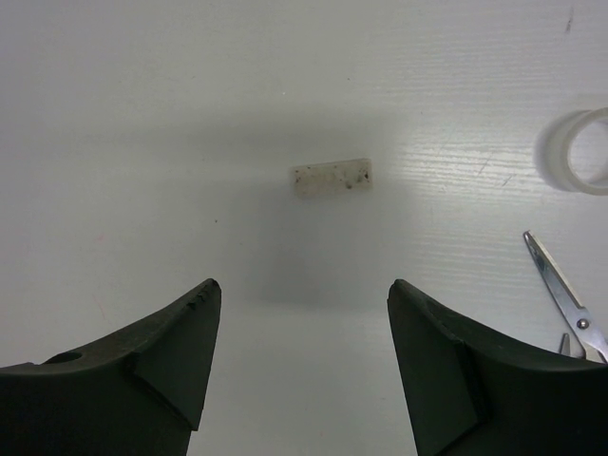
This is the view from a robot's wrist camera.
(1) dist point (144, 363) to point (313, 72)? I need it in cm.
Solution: That's roughly 22.0 centimetres.
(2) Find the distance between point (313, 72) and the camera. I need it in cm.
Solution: The camera is 24.9 centimetres from point (313, 72).
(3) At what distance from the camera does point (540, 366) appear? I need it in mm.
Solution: I'd estimate 60 millimetres.
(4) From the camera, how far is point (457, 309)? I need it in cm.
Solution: About 26.1 centimetres.
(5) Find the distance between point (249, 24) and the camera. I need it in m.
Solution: That's 0.250 metres.
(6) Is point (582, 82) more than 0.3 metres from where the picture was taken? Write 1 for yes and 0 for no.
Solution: 0
